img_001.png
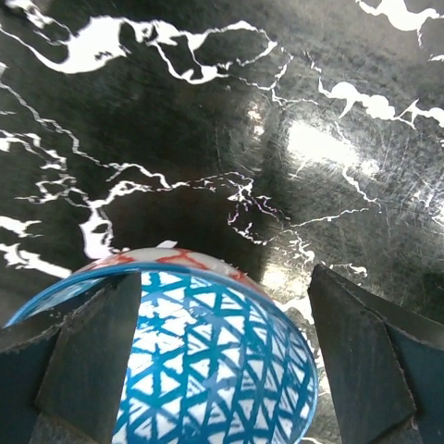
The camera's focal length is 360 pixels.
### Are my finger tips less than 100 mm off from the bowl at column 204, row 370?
yes

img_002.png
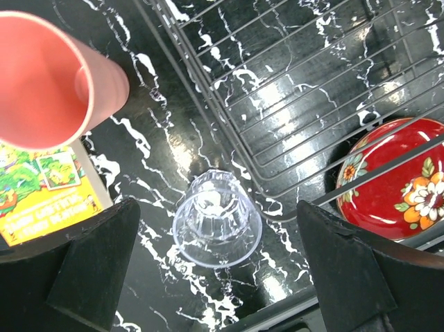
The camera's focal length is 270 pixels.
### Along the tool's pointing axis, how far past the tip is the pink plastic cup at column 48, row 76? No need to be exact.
146 mm

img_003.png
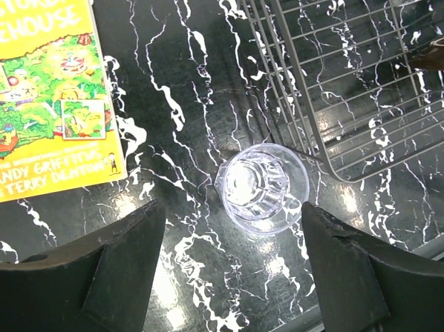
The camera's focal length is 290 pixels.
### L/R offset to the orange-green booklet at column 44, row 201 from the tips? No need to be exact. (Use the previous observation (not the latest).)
left: 204 mm

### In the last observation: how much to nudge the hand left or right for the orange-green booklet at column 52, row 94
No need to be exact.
left: 178 mm

